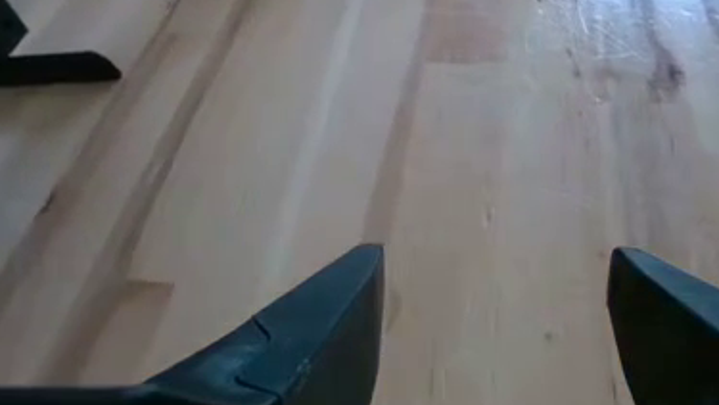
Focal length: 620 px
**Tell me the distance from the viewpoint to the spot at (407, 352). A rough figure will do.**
Approximately 23 cm.

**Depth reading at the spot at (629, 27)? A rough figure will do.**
The depth is 32 cm.

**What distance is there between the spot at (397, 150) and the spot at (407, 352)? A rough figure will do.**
They're about 10 cm apart.

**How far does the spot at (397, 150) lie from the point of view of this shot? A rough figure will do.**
About 30 cm from the camera.

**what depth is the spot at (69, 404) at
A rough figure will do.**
Its depth is about 4 cm.

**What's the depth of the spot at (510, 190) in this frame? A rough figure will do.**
About 27 cm.

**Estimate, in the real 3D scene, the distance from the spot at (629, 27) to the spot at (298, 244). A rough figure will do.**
Close to 21 cm.

